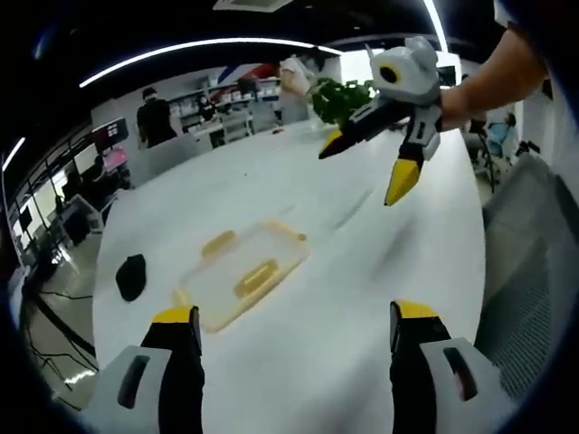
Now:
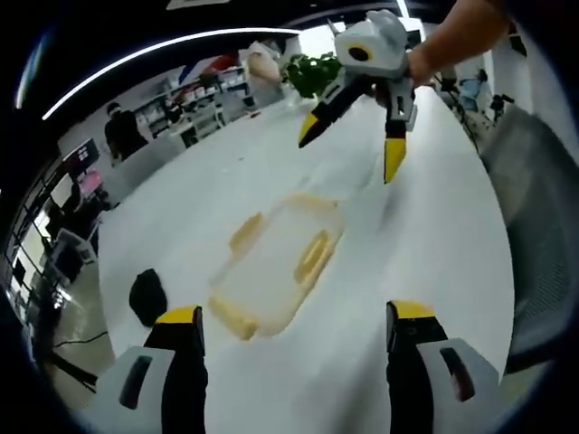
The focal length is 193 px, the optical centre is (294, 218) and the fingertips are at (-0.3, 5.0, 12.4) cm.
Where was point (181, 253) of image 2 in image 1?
[169, 248]
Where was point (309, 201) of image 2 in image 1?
[281, 229]
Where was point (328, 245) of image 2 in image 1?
[276, 274]
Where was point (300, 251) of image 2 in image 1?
[245, 272]
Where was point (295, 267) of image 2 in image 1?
[235, 284]
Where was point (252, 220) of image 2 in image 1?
[224, 236]
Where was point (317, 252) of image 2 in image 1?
[260, 277]
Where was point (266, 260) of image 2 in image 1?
[225, 273]
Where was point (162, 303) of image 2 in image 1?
[142, 284]
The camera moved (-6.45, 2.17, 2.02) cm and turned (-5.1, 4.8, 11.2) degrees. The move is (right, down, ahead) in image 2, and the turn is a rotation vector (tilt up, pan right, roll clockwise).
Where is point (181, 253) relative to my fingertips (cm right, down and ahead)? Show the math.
Match in image 1: (169, 248)
Lens distortion: too large to triangulate
Depth by eye ≈ 26.5 cm
Right of the camera ≈ -18.0 cm
Down from the camera ≈ 5.7 cm
Offset = (right, down, depth) - fingertips = (-18.0, 5.7, 26.5) - (-0.3, 5.0, 12.4) = (-17.7, 0.7, 14.1) cm
Between the fingers? no
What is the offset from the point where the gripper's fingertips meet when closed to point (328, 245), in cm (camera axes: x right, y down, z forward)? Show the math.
Match in image 1: (276, 274)
Lens distortion: small
With the camera's turn undone = (276, 274) rotated by (5.1, -4.8, -11.2) degrees = (270, 260)
Disparity in x = 270 - 328 = -58 px
Pixels from centre = 270 - 294 = -24 px
Depth = (focal length · move right - pixels from centre · move ahead) / disparity = (193 · (-6.45) - (-24) · 2.02) / (-58) = (-1244.85 - (-48.48)) / (-58) = -1196.37 / (-58) = 20.6 cm
Right of the camera ≈ 3.7 cm
Down from the camera ≈ 3.0 cm
Offset = (right, down, depth) - fingertips = (3.7, 3.0, 20.6) - (-0.3, 5.0, 12.4) = (4.0, -2.0, 8.2) cm
Between the fingers? no
